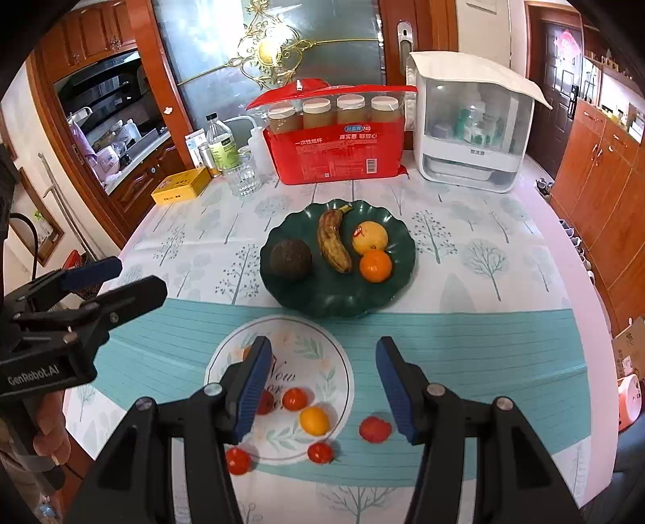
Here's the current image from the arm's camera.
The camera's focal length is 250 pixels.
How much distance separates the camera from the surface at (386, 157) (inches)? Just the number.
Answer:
18.5
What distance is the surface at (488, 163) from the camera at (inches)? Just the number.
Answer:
15.2
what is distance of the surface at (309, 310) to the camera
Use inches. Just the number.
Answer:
12.8
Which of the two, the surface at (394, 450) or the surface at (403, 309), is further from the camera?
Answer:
surface at (403, 309)
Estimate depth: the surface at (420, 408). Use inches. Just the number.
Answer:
2.7
